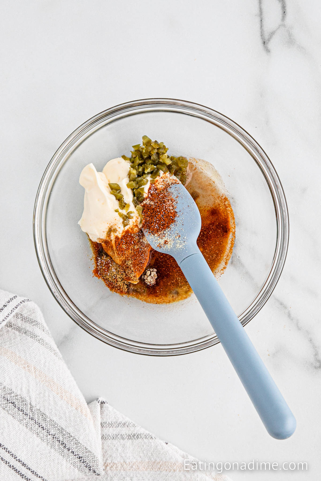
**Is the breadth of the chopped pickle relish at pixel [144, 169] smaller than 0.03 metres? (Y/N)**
N

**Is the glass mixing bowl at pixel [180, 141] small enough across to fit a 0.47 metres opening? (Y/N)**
Y

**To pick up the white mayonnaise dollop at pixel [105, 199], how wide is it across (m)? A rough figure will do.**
0.06

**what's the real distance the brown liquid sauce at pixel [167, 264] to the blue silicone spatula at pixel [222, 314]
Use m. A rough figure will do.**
0.07

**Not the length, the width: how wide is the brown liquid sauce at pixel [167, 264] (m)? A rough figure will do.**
0.11

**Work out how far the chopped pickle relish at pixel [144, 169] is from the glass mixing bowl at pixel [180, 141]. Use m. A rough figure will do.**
0.06

